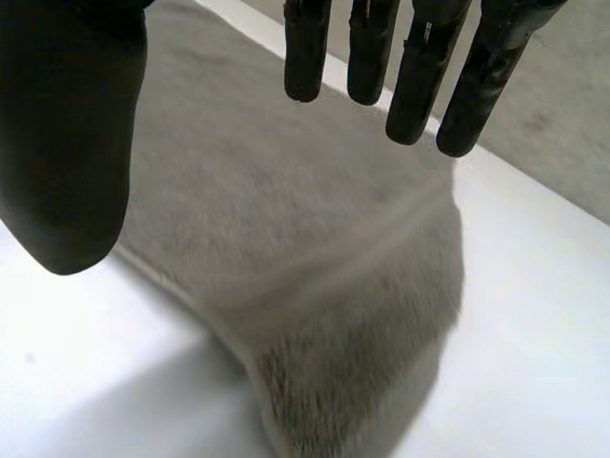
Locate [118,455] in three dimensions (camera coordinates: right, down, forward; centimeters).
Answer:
(-9.5, 11.4, 21.5)

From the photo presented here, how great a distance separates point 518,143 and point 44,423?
26.25 inches

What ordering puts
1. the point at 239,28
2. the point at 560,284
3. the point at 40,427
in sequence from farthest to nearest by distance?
the point at 239,28 > the point at 560,284 > the point at 40,427

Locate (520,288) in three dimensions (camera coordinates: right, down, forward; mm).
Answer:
(213, 59, 423)

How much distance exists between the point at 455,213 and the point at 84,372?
1.319 ft

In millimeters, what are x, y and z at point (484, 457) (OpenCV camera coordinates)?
(115, 147, 277)

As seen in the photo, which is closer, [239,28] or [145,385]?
[145,385]

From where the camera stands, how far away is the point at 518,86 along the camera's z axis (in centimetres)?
62.3

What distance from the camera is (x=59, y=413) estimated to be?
220mm

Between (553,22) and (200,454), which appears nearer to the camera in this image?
(200,454)

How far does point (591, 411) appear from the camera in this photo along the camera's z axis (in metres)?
0.332

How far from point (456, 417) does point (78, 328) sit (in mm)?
252

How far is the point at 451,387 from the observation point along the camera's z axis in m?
0.311

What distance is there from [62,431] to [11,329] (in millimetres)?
69

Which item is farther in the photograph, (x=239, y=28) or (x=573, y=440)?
(x=239, y=28)

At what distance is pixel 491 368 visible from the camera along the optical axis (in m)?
0.334

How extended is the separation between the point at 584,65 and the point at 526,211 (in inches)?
8.49

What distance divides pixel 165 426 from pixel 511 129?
0.623 m

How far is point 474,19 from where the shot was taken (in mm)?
637

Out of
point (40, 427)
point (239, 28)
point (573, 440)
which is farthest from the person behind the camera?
point (239, 28)

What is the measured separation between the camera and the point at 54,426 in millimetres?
214

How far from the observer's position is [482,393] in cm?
31.4

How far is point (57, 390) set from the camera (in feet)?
0.742
